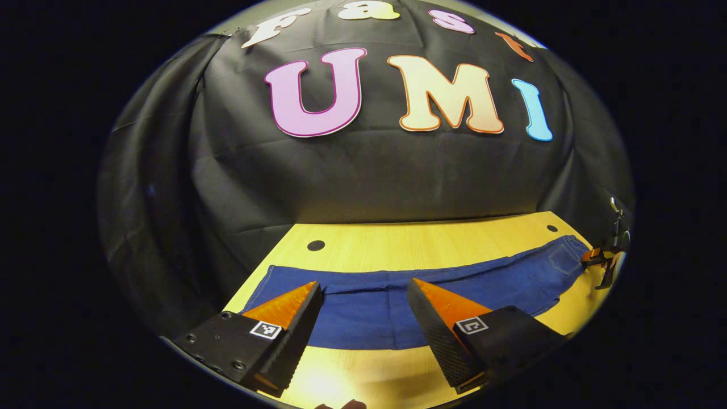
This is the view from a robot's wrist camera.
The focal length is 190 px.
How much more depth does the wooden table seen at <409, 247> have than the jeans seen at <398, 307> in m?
It's 0.197m deeper.

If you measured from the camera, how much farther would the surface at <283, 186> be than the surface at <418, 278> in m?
Estimated 0.208m.

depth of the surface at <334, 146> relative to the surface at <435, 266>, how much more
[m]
0.083m farther.

